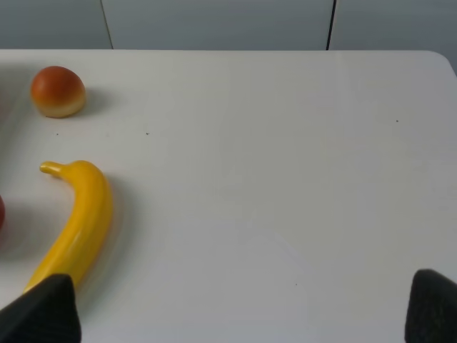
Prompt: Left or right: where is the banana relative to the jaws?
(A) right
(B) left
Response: B

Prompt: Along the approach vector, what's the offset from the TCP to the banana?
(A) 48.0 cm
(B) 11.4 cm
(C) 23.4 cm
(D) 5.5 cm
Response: C

